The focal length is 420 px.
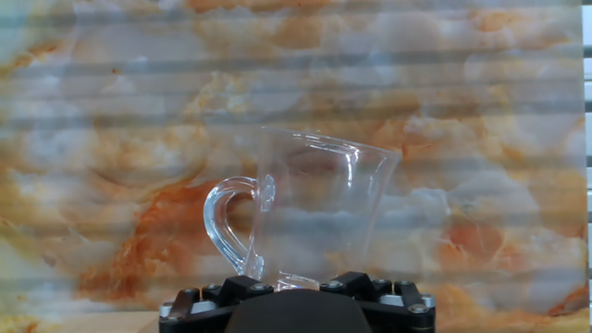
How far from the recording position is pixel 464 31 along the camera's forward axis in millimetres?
312

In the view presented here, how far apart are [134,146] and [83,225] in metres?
0.070

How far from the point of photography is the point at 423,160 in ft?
1.006

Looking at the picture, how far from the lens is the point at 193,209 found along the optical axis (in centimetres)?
31.1

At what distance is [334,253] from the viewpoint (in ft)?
1.000

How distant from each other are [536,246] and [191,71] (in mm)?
283

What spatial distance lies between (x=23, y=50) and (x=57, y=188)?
11.1 centimetres

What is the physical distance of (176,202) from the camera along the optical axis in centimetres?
31.2

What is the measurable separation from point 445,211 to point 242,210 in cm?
14.8

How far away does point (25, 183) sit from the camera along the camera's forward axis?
1.040 ft

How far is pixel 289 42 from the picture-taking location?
1.037 ft

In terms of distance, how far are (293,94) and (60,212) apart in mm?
196

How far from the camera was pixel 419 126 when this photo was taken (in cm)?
30.8

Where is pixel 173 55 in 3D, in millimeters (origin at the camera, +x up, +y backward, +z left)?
(89, -319, 96)

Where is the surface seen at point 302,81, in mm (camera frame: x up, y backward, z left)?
(68, -314, -2)

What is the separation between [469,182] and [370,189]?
0.071 m

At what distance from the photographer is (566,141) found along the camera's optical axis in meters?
0.304

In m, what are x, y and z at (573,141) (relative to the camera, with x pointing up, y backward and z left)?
(0.022, -0.304, -0.199)
